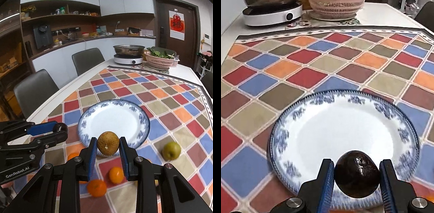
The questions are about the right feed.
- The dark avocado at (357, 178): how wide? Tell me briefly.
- roughly 2.6 cm
